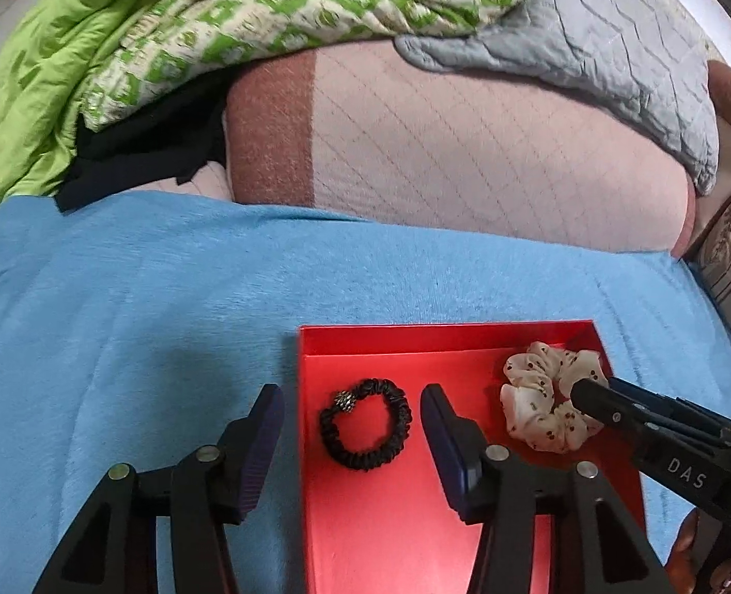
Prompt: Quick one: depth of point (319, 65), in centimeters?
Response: 23.8

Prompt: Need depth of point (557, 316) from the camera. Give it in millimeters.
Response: 265

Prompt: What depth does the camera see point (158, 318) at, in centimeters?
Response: 20.5

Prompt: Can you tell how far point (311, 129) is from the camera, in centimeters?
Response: 26.5

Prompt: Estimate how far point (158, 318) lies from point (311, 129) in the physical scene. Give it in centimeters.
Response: 21.2

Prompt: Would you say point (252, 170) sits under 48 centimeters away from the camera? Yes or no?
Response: Yes

